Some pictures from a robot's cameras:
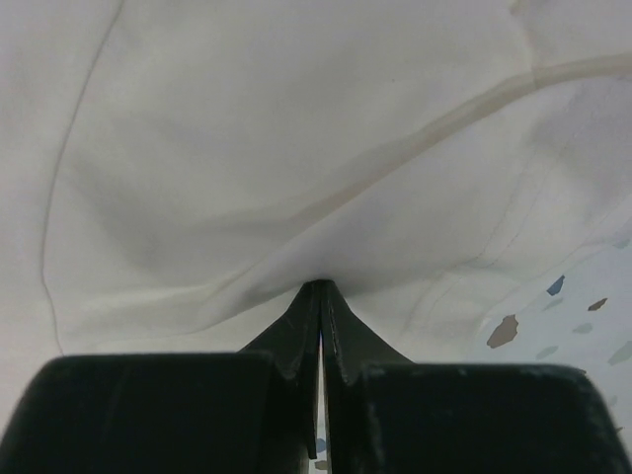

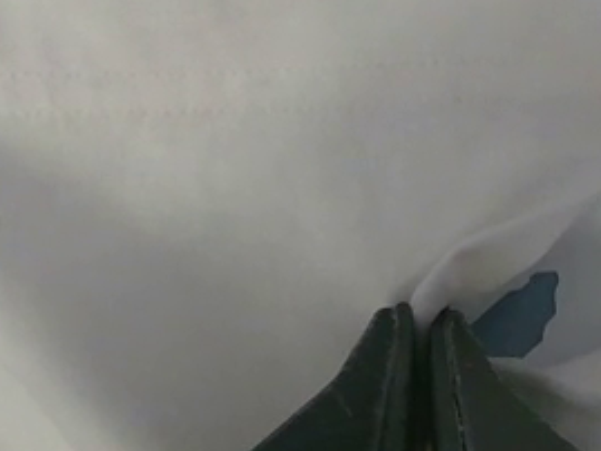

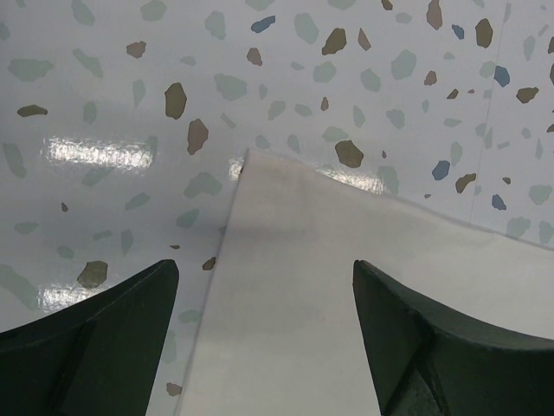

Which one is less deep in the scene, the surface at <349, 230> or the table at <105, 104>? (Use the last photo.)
table at <105, 104>
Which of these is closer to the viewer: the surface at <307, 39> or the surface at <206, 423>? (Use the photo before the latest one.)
surface at <307, 39>
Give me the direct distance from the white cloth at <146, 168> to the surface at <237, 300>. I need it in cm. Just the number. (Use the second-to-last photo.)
2.7
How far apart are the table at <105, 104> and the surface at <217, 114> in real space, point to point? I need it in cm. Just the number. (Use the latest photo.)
6.2
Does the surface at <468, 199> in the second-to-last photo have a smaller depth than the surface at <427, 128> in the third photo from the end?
No.
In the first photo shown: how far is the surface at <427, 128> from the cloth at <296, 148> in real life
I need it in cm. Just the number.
4.1
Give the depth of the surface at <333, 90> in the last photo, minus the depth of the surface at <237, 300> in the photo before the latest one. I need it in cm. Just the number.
6.0
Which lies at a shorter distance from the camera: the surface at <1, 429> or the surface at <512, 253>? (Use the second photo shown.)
surface at <512, 253>
